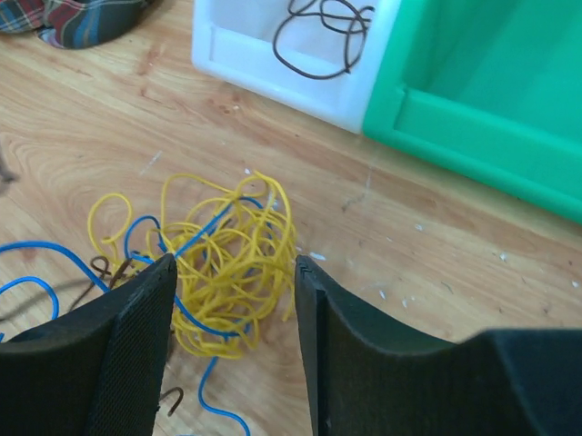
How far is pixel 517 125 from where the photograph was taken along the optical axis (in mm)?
171

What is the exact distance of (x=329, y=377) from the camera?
0.083 meters

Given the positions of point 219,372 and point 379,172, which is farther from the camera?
point 379,172

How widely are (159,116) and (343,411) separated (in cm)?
25.2

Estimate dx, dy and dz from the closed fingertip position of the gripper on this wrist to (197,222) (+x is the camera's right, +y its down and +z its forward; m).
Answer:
(-0.036, -0.016, 0.088)

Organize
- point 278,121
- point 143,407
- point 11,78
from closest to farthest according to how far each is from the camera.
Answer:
point 143,407
point 278,121
point 11,78

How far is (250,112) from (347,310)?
194mm

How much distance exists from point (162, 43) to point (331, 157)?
0.178 m

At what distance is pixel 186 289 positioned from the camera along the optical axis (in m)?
0.210

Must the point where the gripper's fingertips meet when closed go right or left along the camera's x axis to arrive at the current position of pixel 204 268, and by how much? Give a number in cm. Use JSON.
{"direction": "left", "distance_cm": 2.9}

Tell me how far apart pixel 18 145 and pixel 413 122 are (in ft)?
0.969

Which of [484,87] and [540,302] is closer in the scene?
[540,302]

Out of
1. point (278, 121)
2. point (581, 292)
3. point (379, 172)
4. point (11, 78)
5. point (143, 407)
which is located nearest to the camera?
point (143, 407)

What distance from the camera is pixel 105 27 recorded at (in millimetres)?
307

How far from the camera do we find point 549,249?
0.195 meters

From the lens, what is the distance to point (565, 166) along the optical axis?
166 millimetres

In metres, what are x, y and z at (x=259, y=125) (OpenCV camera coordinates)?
(-0.021, -0.060, 0.253)

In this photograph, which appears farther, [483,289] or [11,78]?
[11,78]

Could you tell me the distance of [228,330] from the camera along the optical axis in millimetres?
201

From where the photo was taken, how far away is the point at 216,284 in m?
0.206

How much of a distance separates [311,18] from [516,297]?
0.216 metres

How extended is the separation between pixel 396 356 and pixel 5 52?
1.469ft

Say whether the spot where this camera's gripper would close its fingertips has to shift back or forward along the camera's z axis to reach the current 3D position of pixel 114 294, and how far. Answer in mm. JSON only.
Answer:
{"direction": "back", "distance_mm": 48}

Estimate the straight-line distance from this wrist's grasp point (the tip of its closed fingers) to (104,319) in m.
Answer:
0.070

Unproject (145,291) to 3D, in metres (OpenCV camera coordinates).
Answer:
(-0.039, 0.020, 0.102)

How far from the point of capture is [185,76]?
28.3 cm

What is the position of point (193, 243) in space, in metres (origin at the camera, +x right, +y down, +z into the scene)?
(-0.058, 0.015, 0.224)
